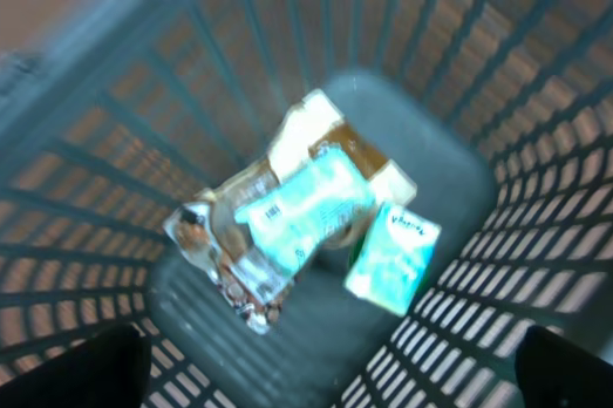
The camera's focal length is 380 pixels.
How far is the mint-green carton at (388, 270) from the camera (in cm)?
30.2
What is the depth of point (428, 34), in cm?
33.8
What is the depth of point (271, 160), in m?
0.407
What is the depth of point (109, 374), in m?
0.080
